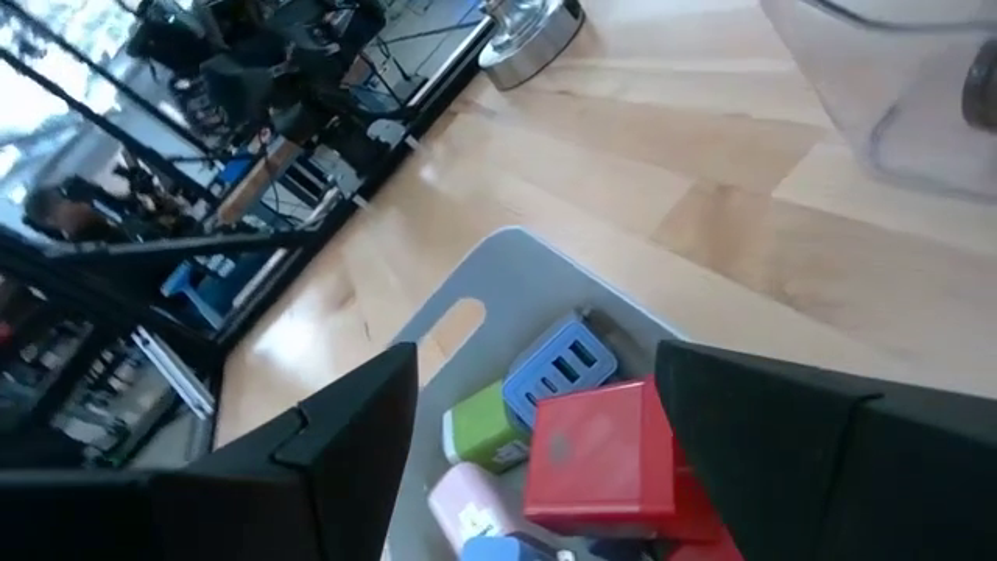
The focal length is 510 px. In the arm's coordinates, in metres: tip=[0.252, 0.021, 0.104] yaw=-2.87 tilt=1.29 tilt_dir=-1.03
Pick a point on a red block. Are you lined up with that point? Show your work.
Red block: at (600, 452)
Where the gripper would land if it went straight down: (767, 531)
Offset right in the picture ≈ -0.025 m
Offset up in the picture ≈ 0.014 m
Picture right, in the arm's axes = (cos(yaw), sin(yaw)) = (cos(-2.87), sin(-2.87)) = (-0.963, -0.268)
Picture up, in the arm's axes = (-sin(yaw), cos(yaw)) = (0.268, -0.963)
Move = offset right × picture right + offset up × picture up = -0.025 × (-0.963, -0.268) + 0.014 × (0.268, -0.963) = (0.028, -0.007) m
Target = tip + move = (0.252, 0.021) + (0.028, -0.007) = (0.280, 0.014) m
Distance to move = √(0.028² + (-0.007)²) = 0.029 m
Lined up (within 0.02 m)? 0.029 ≥ 0.02, so no
